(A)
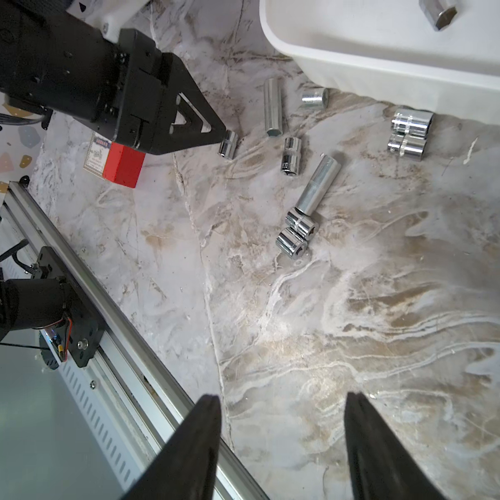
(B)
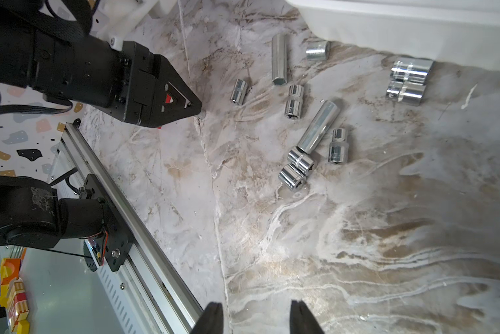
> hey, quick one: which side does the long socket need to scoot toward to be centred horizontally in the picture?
Left.
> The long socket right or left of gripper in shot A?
Right.
